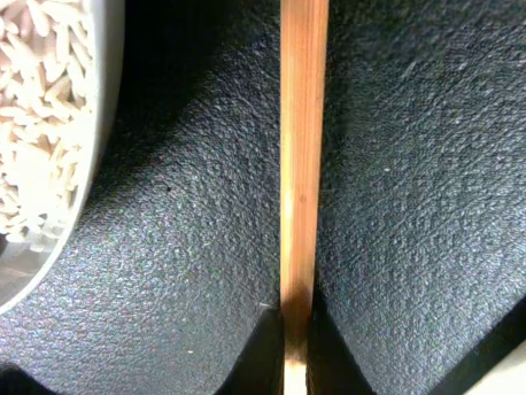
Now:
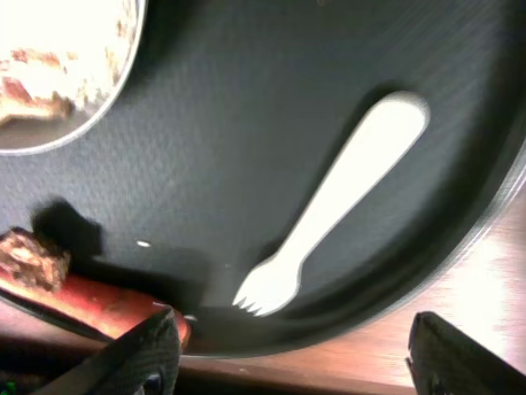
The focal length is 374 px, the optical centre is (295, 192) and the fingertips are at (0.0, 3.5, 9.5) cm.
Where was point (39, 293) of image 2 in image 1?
out of view
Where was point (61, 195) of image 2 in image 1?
[10, 362]
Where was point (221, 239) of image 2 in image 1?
out of view
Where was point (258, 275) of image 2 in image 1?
out of view
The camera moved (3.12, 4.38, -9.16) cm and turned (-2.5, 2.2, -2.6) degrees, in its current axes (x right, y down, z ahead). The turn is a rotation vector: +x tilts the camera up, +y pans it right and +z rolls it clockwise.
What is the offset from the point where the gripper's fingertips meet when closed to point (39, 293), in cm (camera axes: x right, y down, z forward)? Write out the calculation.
In image 1: out of view, so can't triangulate
Estimated depth ≈ 23.0 cm
Right of the camera ≈ -15.9 cm
Down from the camera ≈ 6.3 cm
Offset = (right, down, depth) − fingertips = (-15.9, 6.3, 23.0) − (0.0, 3.5, 9.5) = (-15.9, 2.8, 13.5) cm
Would closing now pinch that exact spot? no
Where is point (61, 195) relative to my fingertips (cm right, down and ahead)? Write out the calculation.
In image 1: (10, 362)
Lens distortion: small
Without the rotation = (10, 362) rotated by (2.5, -2.2, 2.6) degrees = (-15, 334)
Disparity in y = 334 − 195 = 139 px
Pixels from centre = 334 − 192 = 142 px
Depth = (focal length × move down − pixels from centre × move ahead) / disparity = (374 × 4.38 − 142 × (-9.16)) / 139 = (1638.12 − (-1300.72)) / 139 = 2938.84 / 139 = 21.1 cm
Right of the camera = (x − centre x) × depth / focal length = (61 − 295) × 21.1 / 374 = -13.2 cm
Down from the camera = (y − centre y) × depth / focal length = (195 − 192) × 21.1 / 374 = 0.2 cm
Offset = (right, down, depth) − fingertips = (-13.2, 0.2, 21.1) − (0.0, 3.5, 9.5) = (-13.2, -3.3, 11.6) cm
Would closing now pinch that exact spot? no
